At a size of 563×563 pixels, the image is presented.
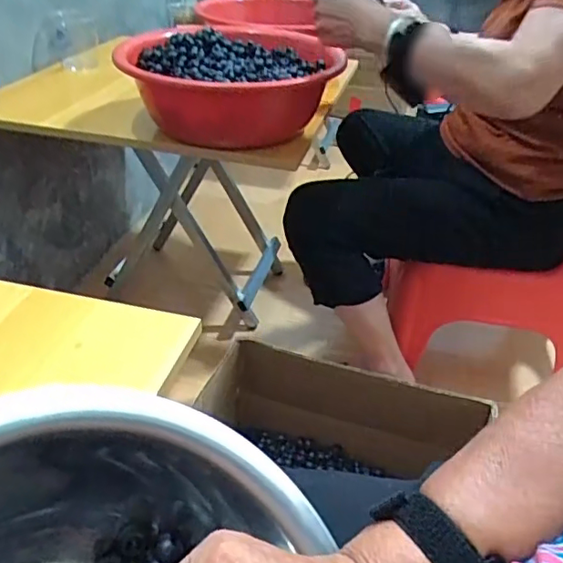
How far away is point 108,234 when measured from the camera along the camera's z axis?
144.8cm

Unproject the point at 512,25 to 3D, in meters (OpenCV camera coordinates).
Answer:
(0.332, -0.369, 0.816)

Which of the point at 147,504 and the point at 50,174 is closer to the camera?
the point at 147,504

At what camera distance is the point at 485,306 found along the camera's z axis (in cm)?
99.1

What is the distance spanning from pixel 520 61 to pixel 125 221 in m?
1.101

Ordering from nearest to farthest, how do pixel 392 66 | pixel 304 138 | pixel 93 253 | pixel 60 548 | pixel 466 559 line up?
pixel 466 559 < pixel 60 548 < pixel 392 66 < pixel 304 138 < pixel 93 253

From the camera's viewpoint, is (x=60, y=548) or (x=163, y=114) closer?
(x=60, y=548)

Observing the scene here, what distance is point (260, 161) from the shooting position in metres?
0.846

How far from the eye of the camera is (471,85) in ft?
2.207

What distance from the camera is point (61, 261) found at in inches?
49.44

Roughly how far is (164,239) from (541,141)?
0.965 metres

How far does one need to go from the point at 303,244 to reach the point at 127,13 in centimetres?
85.8

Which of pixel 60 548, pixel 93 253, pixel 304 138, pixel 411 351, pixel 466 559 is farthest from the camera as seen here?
pixel 93 253

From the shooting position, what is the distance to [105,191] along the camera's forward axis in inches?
54.74

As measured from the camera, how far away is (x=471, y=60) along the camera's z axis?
640mm

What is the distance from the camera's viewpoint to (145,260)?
1.487 meters

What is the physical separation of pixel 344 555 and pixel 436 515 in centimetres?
4.9

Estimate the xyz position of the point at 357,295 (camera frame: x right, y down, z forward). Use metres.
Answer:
(0.127, 0.023, 0.944)

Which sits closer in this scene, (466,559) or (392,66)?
(466,559)

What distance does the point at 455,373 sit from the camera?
123.0 cm

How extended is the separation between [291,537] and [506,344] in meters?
0.972

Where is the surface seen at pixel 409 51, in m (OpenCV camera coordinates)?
(0.163, -0.292, 0.721)

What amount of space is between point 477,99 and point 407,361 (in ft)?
1.814
